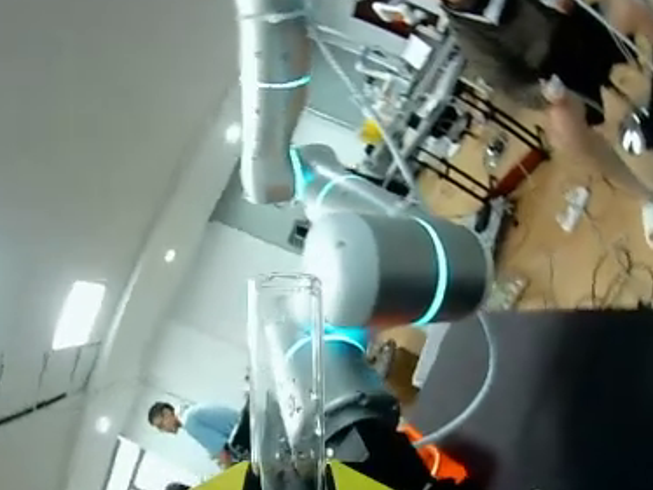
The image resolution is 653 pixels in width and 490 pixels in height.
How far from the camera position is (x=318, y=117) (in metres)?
5.921

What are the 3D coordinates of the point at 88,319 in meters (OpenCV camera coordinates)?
(-2.166, 0.594, 2.832)

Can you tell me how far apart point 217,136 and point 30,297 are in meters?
2.931

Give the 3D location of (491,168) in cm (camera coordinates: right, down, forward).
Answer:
(132.3, -67.1, 276.0)

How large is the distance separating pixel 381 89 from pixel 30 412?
5259 millimetres

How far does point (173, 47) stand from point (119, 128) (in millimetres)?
824

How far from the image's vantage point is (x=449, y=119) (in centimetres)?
272.1

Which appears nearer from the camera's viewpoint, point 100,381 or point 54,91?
point 54,91

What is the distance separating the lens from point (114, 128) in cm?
228.7

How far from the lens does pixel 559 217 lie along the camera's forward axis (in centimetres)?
163.9

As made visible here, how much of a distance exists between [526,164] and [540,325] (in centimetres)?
201.9

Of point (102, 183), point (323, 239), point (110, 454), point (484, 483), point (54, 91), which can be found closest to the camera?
point (323, 239)

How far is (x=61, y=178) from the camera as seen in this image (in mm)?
1914

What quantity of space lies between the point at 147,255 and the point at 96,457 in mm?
2906

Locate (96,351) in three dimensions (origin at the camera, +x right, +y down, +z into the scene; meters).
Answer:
(-2.374, 1.009, 3.191)

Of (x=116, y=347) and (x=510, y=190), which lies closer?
(x=510, y=190)

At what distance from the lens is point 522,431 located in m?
0.350

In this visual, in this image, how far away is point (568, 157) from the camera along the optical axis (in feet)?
5.712

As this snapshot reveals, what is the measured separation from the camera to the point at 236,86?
4108 millimetres

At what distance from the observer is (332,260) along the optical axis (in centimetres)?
29.1

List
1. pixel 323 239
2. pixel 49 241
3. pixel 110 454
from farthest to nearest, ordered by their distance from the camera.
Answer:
pixel 110 454, pixel 49 241, pixel 323 239

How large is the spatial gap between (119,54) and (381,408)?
8.534 ft

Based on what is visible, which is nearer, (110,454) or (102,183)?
(102,183)
